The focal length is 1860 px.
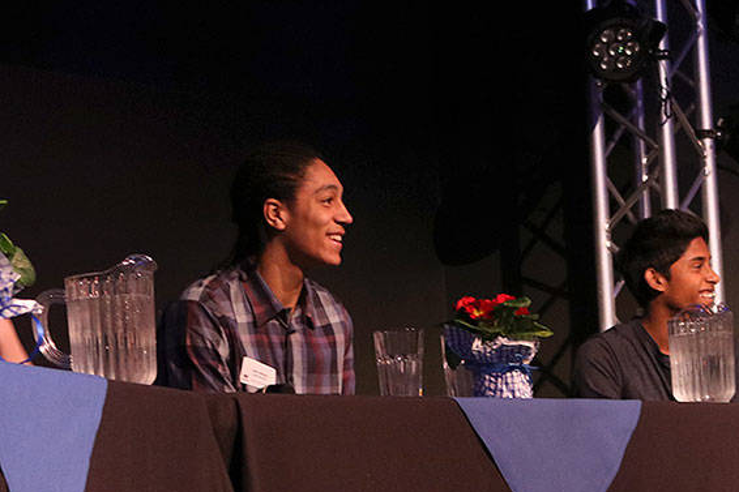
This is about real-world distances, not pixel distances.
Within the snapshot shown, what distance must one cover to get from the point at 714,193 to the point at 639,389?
1797mm

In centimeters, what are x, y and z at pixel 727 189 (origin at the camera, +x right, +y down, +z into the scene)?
(118, -18, 619)

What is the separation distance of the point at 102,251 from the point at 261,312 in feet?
6.03

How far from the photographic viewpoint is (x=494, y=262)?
20.4 ft

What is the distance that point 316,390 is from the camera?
3482 mm

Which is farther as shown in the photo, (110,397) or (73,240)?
(73,240)

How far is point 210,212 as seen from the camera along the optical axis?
547cm

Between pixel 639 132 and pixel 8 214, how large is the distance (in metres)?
1.94

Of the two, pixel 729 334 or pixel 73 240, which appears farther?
pixel 73 240

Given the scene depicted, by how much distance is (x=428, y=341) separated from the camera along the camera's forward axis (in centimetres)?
609

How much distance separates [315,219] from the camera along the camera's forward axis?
3434 mm

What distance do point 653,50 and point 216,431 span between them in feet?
11.8

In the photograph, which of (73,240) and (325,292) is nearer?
(325,292)

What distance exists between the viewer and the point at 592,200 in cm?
583

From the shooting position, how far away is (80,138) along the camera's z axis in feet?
16.7

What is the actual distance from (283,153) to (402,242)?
2.71 meters

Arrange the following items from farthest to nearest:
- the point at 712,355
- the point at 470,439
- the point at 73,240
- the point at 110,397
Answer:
the point at 73,240 → the point at 712,355 → the point at 470,439 → the point at 110,397

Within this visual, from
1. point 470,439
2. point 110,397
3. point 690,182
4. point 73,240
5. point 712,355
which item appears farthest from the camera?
point 690,182

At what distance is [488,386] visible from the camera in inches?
120

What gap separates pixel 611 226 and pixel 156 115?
143cm

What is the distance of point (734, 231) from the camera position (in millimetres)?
6183

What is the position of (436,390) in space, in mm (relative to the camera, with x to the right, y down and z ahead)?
(222, 481, 6183)

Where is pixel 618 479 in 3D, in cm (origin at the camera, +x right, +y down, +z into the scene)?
(36, 34, 272)
